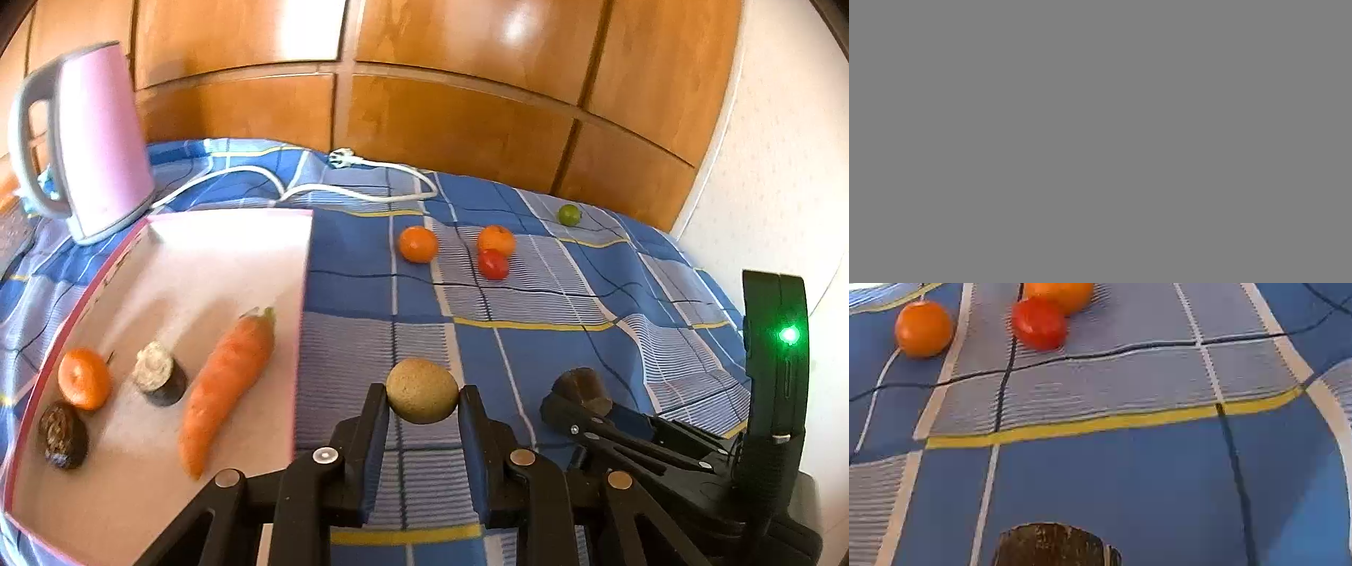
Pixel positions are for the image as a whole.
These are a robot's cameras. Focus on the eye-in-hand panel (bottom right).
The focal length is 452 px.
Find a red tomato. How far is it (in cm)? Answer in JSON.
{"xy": [1039, 322], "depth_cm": 21.4}
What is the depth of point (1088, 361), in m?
0.21
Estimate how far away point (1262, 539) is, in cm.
12.9
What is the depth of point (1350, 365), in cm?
15.1
